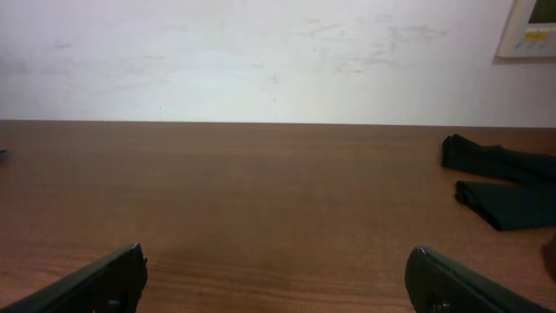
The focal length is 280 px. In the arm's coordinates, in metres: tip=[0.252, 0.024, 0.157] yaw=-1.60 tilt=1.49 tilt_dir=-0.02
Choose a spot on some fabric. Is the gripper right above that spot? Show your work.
Fabric: pixel (514, 207)
Where the gripper would land: below the image
Error right in the image ≈ 0.296 m
Error up in the image ≈ 0.215 m
Image right, in the arm's axes = (cos(yaw), sin(yaw)) = (cos(-1.60), sin(-1.60)) = (-0.029, -1.000)
Image up, in the arm's axes = (-sin(yaw), cos(yaw)) = (1.000, -0.029)
Move = error right · image right + error up · image up = 0.296 · (-0.029, -1.000) + 0.215 · (1.000, -0.029) = (0.206, -0.302) m
Goal = tip + move = (0.252, 0.024) + (0.206, -0.302) = (0.458, -0.278) m
Length of the move = √(0.206² + (-0.302)²) = 0.366 m
Lined up (within 0.02 m)? 0.366 ≥ 0.02, so no
